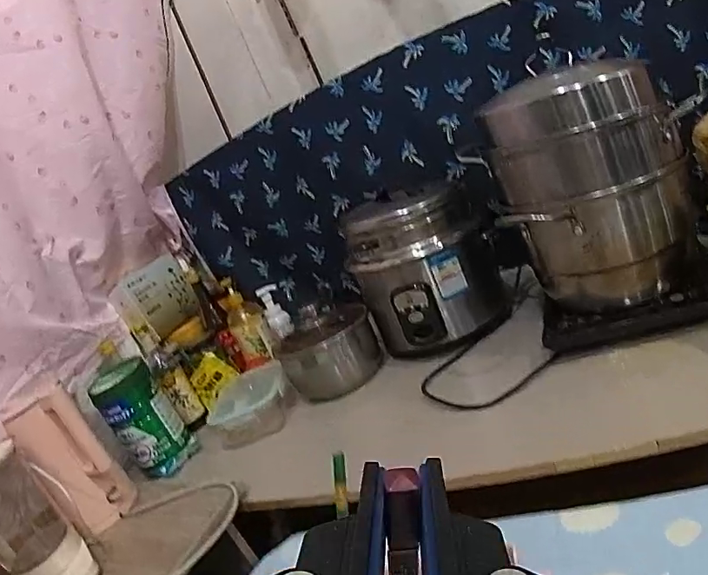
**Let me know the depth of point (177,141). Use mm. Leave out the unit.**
1372

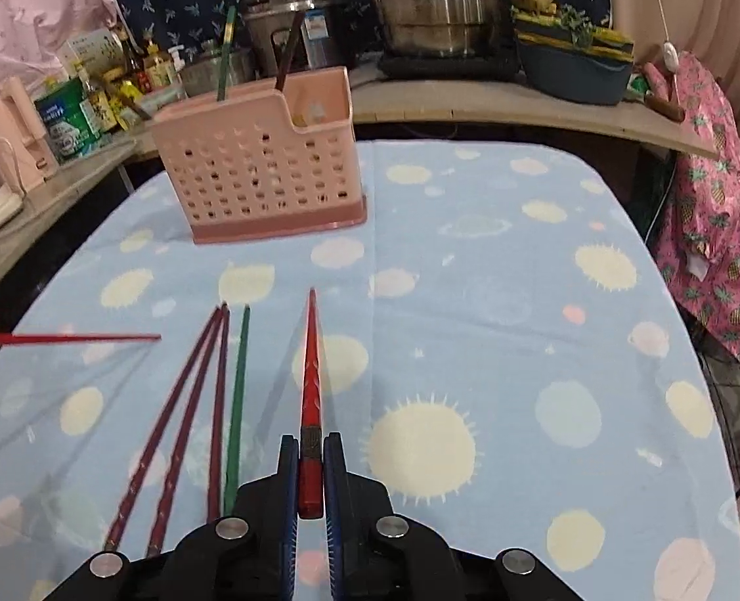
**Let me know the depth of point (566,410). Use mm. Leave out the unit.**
228

